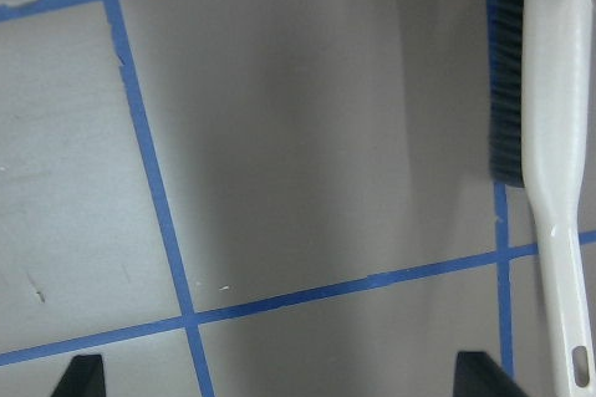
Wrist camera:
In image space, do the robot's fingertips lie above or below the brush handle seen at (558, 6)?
Below.

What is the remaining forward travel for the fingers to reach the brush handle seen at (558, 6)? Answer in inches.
8.0 inches.

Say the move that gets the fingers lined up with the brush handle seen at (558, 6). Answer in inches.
Right 6.6 inches, up 4.8 inches.

